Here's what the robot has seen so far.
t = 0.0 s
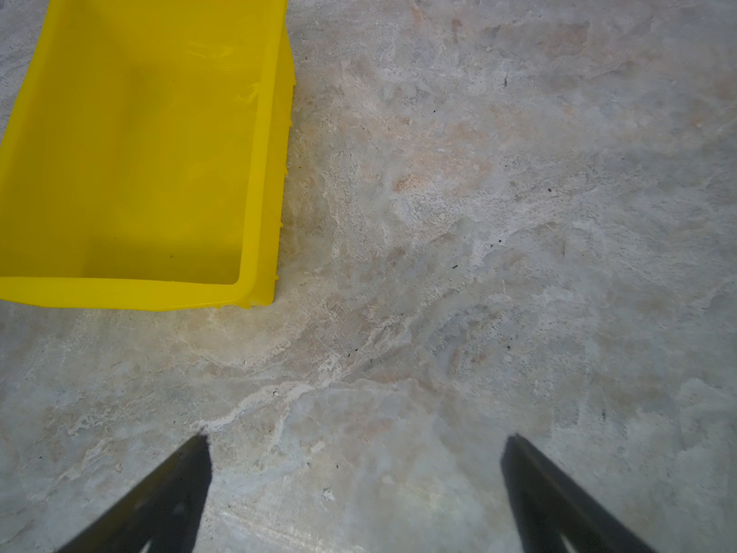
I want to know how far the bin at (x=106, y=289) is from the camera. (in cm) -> approx. 17.7 centimetres
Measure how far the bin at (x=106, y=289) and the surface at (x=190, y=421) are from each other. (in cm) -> approx. 11.0 centimetres
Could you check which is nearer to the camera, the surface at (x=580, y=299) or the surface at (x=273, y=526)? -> the surface at (x=273, y=526)
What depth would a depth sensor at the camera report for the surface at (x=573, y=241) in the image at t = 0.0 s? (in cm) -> approx. 26.4 centimetres
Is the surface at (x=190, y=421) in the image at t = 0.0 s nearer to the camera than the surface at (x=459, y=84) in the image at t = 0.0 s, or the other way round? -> the surface at (x=190, y=421) in the image at t = 0.0 s
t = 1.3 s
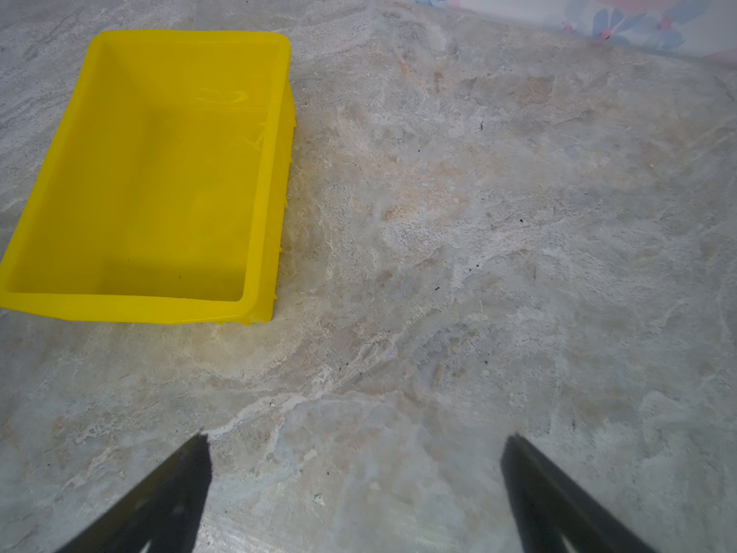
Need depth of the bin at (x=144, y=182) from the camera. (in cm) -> approx. 31.0 centimetres
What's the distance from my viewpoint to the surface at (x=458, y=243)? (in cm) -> approx. 29.9 centimetres
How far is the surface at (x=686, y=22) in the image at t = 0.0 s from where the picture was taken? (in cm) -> approx. 32.2 centimetres
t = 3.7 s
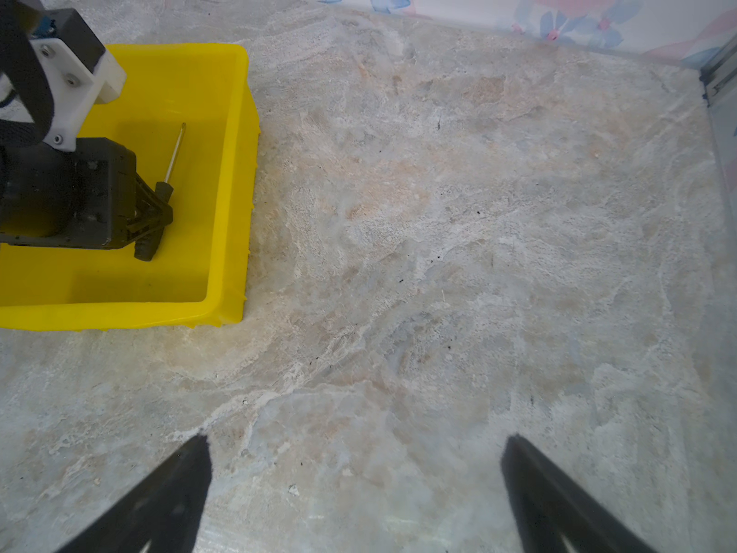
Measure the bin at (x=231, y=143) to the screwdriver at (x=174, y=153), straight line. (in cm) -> approx. 12.3 centimetres
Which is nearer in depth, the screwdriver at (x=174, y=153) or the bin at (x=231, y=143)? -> the bin
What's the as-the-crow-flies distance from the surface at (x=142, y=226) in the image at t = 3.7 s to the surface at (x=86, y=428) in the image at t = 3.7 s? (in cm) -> approx. 16.2 centimetres
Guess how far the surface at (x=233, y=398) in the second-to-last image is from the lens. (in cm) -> approx. 25.4 centimetres
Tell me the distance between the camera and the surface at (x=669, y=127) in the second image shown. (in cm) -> approx. 34.5 centimetres
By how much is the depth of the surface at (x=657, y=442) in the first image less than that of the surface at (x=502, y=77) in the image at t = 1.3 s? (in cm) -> 13.8 centimetres
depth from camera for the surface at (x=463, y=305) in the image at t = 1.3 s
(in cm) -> approx. 28.0 centimetres
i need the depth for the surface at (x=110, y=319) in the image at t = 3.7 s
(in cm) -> approx. 20.4 centimetres
